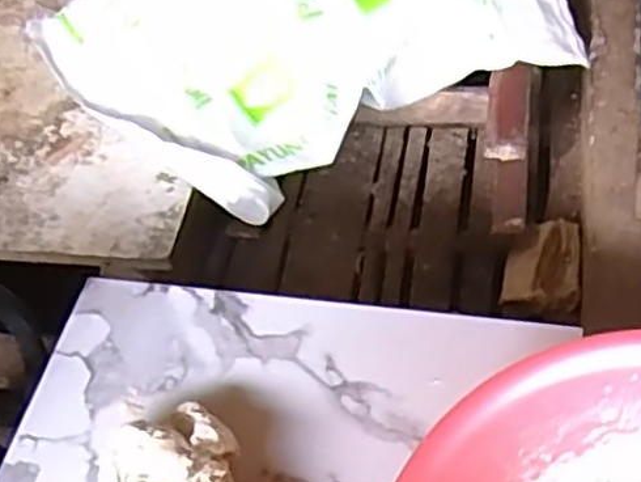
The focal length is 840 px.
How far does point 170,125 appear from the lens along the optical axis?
1191 mm

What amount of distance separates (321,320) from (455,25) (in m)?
0.535

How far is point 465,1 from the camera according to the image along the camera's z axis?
1128 millimetres

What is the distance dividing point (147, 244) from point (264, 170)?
0.622 ft

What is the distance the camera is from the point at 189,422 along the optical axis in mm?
701

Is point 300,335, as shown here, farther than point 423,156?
No

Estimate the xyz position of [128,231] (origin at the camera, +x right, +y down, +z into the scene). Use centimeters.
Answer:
(-25.8, -1.1, 118.0)

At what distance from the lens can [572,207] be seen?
1.275 meters

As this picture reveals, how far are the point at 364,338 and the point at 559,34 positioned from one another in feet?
2.119

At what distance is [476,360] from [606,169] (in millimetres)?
509

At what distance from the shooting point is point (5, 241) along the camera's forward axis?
4.000ft

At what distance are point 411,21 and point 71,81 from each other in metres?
0.480

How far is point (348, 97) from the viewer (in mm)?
1145

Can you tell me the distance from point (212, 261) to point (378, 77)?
0.404m

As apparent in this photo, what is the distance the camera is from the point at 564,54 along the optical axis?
1.182 meters

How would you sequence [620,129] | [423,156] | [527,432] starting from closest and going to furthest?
[527,432] → [620,129] → [423,156]

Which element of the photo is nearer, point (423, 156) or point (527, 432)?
point (527, 432)

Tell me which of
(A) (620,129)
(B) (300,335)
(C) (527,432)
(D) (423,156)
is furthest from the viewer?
(D) (423,156)

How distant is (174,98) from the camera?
1198mm

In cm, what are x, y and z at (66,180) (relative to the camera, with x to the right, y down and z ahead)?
(-36.2, -8.4, 126.3)

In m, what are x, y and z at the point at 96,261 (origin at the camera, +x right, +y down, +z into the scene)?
(-0.303, 0.031, 1.184)

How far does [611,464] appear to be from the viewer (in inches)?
24.92

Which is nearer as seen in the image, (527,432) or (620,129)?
(527,432)
